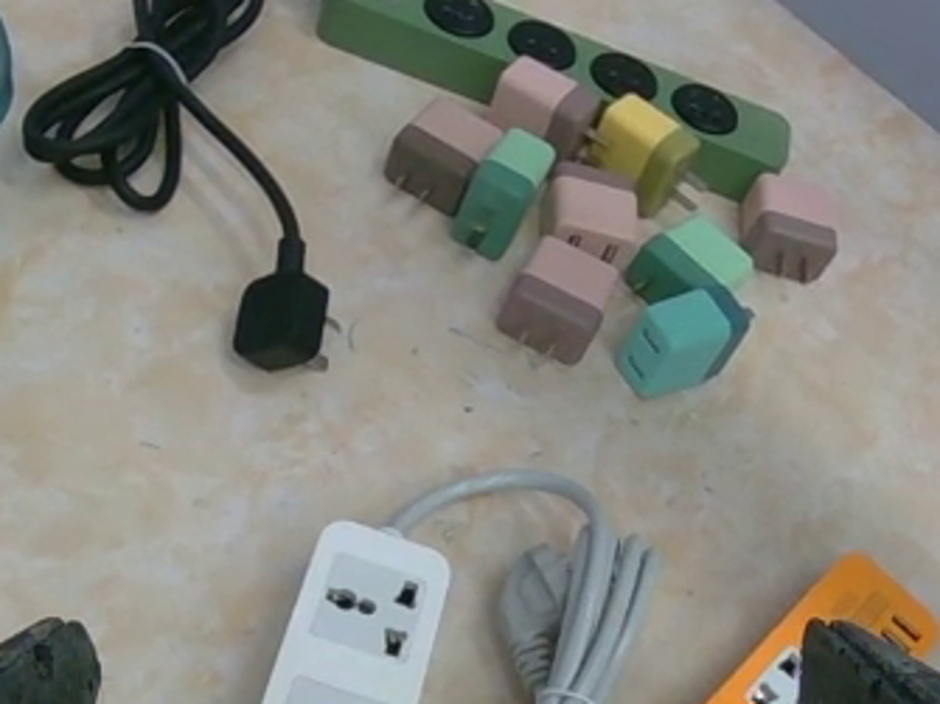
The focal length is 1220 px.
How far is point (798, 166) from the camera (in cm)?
67.0
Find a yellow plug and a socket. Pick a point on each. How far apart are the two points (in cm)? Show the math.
Yellow plug: at (649, 144), depth: about 58.3 cm
Socket: at (556, 63), depth: about 61.0 cm
Difference across the image: about 6.5 cm
Depth difference = 61.0 - 58.3 = 2.7 cm
Distance = sqrt(difference across the image^2 + depth difference^2) = sqrt(6.5^2 + 2.7^2) = 7.0 cm
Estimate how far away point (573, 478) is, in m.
0.51
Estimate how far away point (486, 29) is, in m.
0.61
